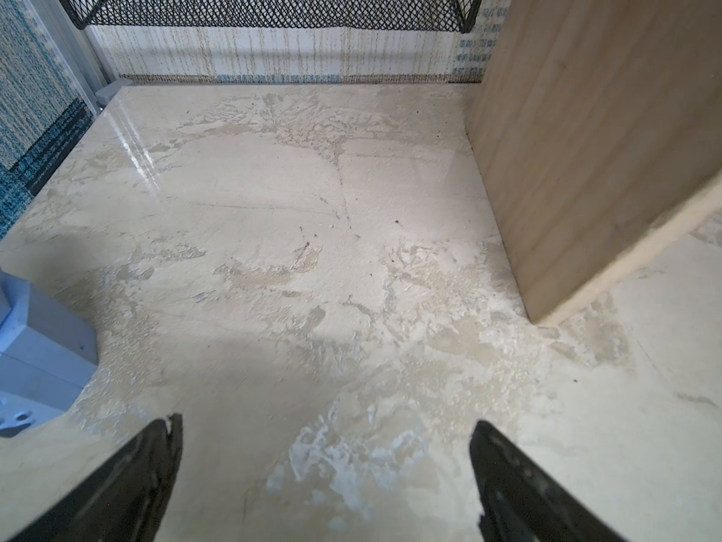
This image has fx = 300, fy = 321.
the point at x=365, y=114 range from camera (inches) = 12.3
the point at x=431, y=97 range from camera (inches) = 13.2
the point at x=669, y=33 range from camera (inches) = 4.8
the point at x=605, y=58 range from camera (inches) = 5.8
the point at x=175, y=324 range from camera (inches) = 6.8
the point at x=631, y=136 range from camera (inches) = 5.3
